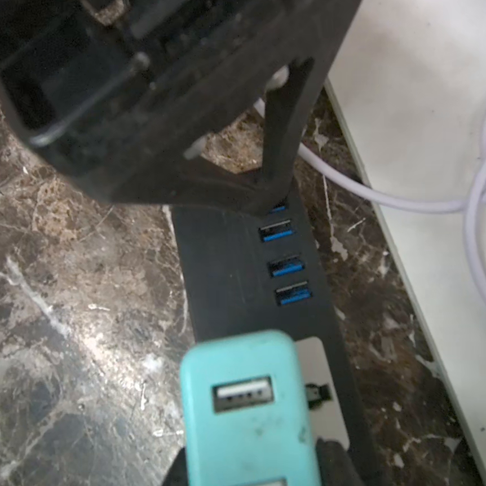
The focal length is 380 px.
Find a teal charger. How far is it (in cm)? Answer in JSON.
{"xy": [253, 467], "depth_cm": 7.3}
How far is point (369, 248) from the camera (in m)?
0.16
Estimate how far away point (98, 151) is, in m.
0.06
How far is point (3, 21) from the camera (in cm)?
5.9
